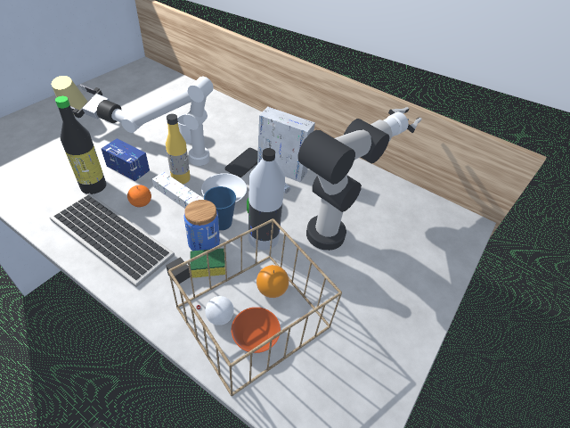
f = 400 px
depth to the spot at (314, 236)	111.9cm.
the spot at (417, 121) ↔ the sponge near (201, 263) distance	71.7cm.
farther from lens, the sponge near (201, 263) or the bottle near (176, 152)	The bottle.
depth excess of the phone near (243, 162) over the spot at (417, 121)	21.8cm.
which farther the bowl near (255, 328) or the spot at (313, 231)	The spot at (313, 231).
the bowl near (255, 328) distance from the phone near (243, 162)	60.7cm.
